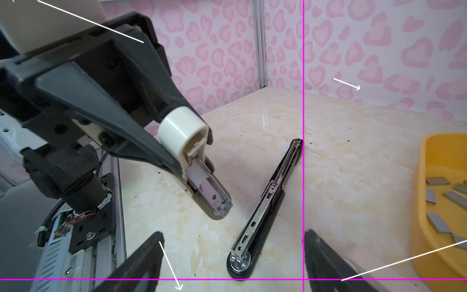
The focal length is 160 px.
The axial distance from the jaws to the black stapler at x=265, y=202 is 13.6 cm.
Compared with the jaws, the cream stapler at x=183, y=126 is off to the left.
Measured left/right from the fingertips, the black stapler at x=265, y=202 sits 5.6 cm right.
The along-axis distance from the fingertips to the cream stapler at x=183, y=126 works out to 1.1 cm.
